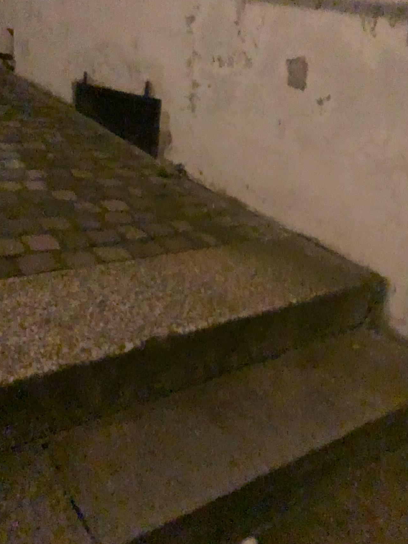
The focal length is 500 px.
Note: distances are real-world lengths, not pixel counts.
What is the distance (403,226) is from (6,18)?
309 cm

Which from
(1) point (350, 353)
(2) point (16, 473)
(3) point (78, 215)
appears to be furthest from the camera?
(3) point (78, 215)

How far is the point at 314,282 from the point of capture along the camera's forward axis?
1.42 m

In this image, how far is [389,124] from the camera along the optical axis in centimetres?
139

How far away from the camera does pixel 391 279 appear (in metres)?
1.48

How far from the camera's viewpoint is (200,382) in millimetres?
1205

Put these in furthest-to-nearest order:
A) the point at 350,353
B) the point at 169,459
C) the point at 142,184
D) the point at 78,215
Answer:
the point at 142,184, the point at 78,215, the point at 350,353, the point at 169,459

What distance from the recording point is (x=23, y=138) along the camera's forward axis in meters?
2.18

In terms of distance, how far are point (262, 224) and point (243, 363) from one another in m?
0.64

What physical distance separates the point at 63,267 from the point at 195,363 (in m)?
0.42

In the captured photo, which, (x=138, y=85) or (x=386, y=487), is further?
(x=138, y=85)

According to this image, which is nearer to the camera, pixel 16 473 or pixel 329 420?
pixel 16 473

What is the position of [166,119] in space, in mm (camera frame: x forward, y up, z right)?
(2216, 677, -165)

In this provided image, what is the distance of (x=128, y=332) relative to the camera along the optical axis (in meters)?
1.07

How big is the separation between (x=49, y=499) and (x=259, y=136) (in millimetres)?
1360

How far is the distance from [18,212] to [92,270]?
1.33ft

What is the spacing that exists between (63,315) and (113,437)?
0.28m

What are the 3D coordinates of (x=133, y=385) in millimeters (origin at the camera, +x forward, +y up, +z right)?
(1083, -244, -153)

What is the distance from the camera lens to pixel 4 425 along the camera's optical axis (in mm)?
938

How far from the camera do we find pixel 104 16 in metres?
2.43

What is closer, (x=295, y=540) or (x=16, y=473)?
(x=16, y=473)

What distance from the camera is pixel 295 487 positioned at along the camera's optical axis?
112cm

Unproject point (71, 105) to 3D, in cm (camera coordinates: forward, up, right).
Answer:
(286, 95, -76)
